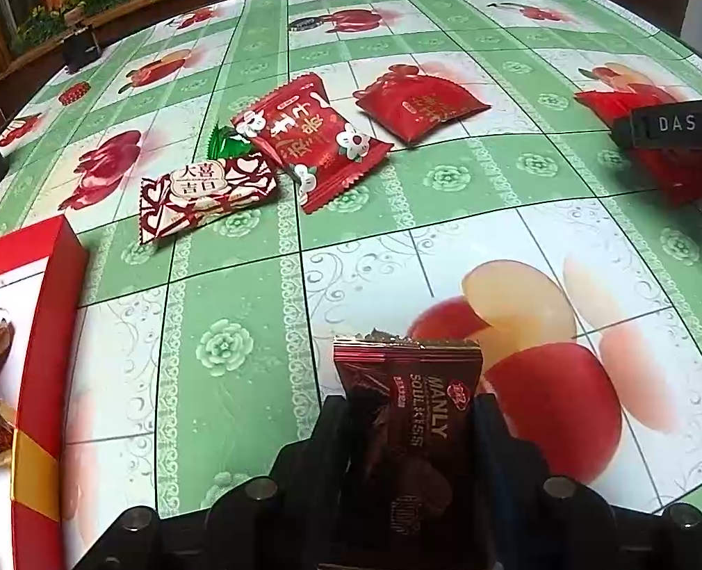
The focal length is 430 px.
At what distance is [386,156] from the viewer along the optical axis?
0.212m

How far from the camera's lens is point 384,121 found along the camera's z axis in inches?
8.61

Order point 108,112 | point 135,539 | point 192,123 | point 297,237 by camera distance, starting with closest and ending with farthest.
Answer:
1. point 135,539
2. point 297,237
3. point 192,123
4. point 108,112

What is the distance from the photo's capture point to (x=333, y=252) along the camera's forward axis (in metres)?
0.175

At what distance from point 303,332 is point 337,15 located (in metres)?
0.392

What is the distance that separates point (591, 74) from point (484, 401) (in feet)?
0.978

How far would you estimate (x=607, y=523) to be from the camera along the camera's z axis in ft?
0.191

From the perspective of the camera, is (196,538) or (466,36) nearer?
(196,538)

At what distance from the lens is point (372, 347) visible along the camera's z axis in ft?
0.396

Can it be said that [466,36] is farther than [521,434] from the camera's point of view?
Yes

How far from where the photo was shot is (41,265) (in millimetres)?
153

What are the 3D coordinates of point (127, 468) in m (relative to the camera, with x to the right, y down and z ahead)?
(-0.080, 0.062, 0.125)

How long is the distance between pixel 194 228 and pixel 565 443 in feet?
0.590

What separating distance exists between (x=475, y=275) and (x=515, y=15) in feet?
1.221

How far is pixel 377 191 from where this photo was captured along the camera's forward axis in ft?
0.642

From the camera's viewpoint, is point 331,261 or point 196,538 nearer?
point 196,538

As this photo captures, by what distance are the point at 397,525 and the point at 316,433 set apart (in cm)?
3.1

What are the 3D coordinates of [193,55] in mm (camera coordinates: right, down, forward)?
(-169, -234, 376)

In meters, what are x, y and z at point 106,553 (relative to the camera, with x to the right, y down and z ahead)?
(-0.047, 0.048, 0.058)

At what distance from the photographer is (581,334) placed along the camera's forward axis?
0.136 metres

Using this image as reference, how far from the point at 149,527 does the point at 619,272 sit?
179mm

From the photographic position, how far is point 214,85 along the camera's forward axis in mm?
308

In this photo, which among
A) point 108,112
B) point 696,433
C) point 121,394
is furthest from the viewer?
point 108,112
